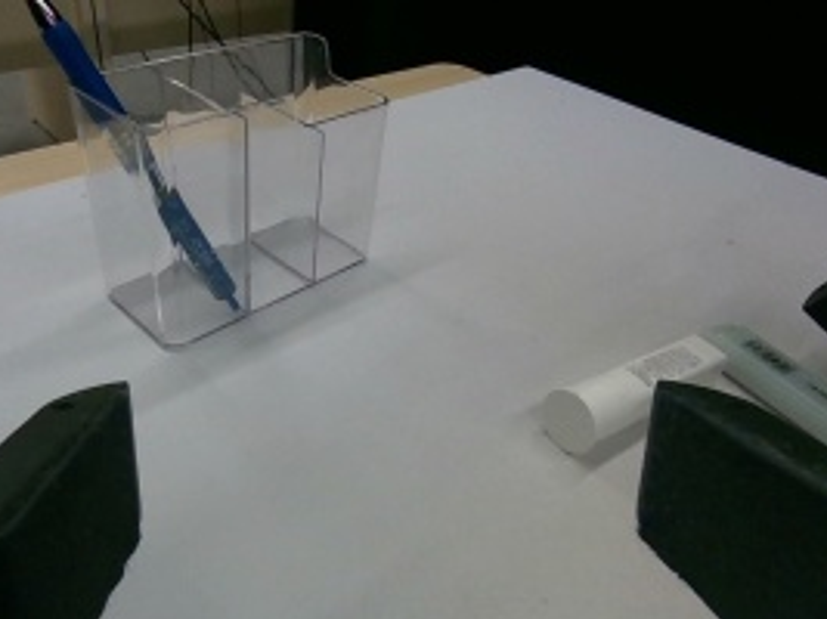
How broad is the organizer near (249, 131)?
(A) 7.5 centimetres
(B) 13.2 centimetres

B

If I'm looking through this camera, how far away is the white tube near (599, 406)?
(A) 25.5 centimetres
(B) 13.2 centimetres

A

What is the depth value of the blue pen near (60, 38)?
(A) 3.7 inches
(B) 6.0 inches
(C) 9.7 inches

C

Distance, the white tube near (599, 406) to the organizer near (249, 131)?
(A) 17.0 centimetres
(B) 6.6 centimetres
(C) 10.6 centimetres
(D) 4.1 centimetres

A

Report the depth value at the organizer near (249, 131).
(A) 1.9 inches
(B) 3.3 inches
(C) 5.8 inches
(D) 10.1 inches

D

